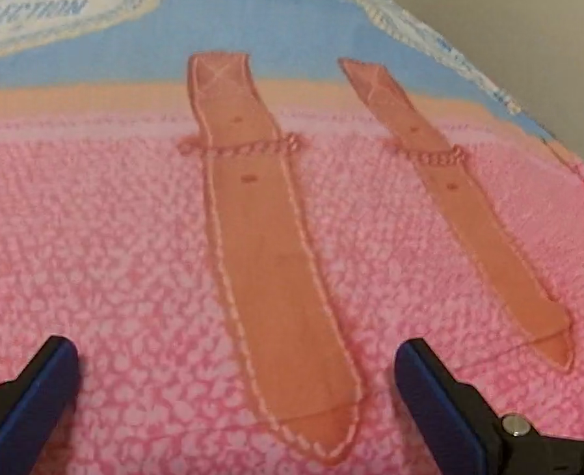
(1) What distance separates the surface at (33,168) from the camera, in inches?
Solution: I'd estimate 6.3 inches.
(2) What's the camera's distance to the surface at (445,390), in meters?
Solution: Depth: 0.089 meters.
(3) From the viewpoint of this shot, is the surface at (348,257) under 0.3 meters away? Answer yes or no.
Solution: yes
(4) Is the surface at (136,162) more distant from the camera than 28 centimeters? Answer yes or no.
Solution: no
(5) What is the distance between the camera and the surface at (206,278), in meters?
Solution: Close to 0.138 meters.
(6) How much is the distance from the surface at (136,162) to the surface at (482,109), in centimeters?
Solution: Looks like 30.7 centimeters.
